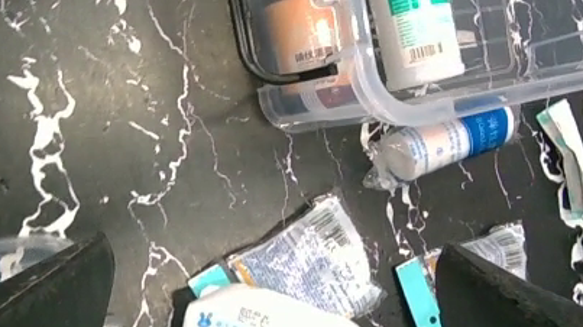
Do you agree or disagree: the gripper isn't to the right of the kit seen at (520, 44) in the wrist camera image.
agree
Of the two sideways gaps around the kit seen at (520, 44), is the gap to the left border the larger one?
yes
